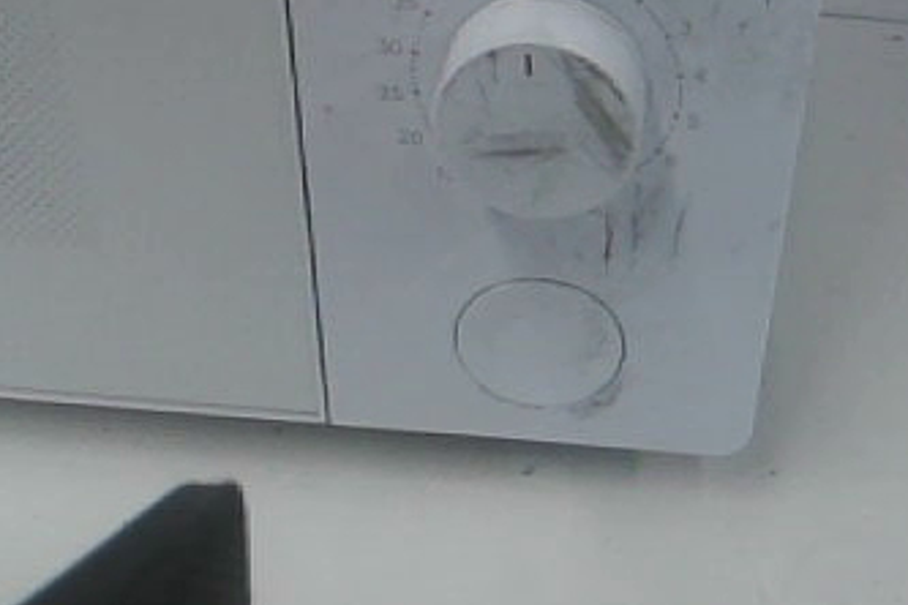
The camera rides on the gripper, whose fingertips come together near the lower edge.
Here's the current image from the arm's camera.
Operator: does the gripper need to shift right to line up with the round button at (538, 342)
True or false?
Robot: false
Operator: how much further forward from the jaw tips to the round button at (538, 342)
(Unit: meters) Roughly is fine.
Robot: 0.15 m
